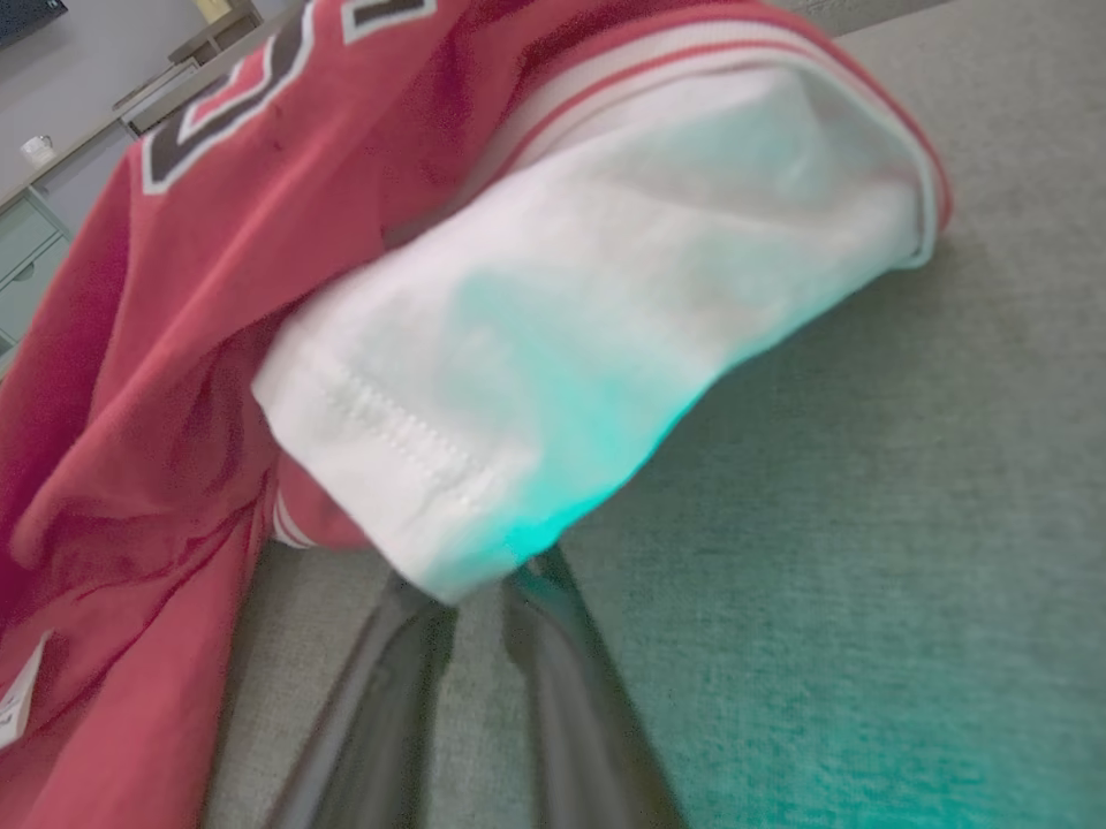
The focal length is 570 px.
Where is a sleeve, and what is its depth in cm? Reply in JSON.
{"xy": [614, 289], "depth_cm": 8.0}
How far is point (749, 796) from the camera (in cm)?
8.2
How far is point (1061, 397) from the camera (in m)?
0.092
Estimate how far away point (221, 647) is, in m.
0.141
